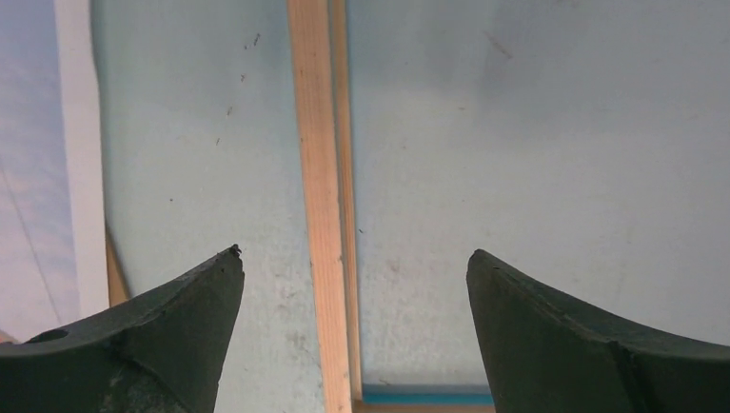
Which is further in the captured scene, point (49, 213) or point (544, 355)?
point (49, 213)

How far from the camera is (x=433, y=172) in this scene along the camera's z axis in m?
0.18

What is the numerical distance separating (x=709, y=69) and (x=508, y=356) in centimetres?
14.5

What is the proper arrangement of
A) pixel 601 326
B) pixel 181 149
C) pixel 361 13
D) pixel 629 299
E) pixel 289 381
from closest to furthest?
pixel 601 326 < pixel 361 13 < pixel 181 149 < pixel 629 299 < pixel 289 381

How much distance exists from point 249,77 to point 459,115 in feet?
0.29

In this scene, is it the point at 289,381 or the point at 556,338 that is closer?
the point at 556,338

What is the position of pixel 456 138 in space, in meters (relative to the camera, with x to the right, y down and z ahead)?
(0.039, -0.029, 0.175)

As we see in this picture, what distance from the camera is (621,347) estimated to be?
0.07 metres

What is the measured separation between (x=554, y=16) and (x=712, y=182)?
0.10 m

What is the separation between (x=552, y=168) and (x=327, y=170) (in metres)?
0.10

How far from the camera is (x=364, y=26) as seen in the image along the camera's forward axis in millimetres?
158

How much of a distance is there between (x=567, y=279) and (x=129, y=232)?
21.5 cm

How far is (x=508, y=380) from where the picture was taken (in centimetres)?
10.9

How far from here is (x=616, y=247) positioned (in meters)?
0.20

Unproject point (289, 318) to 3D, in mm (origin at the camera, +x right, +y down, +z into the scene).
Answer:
(-40, 59, 215)

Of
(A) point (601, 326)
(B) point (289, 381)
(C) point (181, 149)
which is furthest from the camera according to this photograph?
(B) point (289, 381)

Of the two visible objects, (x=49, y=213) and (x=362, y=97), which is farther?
(x=49, y=213)

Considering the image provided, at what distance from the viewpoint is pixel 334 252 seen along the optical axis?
0.608ft

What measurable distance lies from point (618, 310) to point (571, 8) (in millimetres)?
148

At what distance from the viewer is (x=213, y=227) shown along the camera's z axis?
19.4cm

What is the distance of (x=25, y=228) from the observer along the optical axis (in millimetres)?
194

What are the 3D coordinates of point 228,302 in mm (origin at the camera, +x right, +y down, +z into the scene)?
(-44, 31, 131)

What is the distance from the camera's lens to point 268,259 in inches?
7.92
